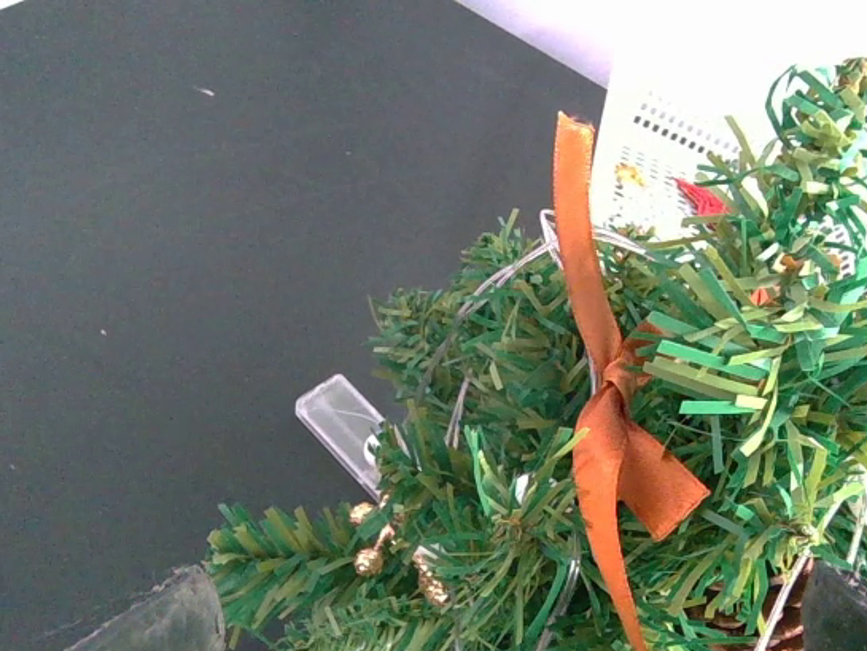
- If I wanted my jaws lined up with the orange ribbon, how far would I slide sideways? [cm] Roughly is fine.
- 3 centimeters to the right.
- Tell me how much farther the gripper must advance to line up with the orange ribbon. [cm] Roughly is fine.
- Approximately 3 centimeters.
